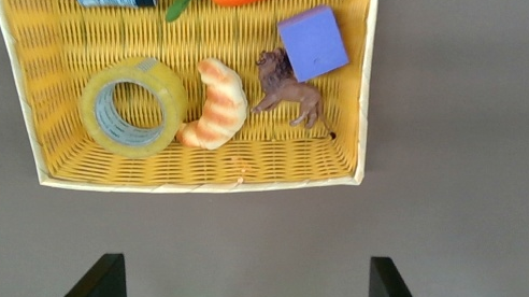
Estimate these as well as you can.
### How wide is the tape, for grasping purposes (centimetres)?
11.9

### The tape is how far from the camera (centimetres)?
49.3

